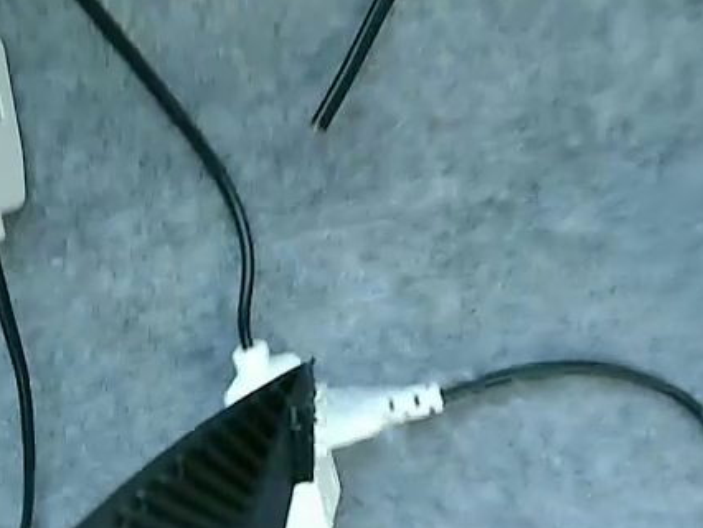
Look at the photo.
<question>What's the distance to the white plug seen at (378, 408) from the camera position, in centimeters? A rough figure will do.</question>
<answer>Around 20 cm.</answer>
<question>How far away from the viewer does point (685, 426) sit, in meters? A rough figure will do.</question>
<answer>Around 0.21 m.</answer>
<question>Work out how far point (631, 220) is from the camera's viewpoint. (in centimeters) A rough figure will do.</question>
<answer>Around 20 cm.</answer>
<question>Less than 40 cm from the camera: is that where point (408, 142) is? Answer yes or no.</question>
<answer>Yes.</answer>
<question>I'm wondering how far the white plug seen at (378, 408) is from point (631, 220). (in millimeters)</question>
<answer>Around 85 mm.</answer>
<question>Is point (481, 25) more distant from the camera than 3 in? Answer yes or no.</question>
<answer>Yes.</answer>
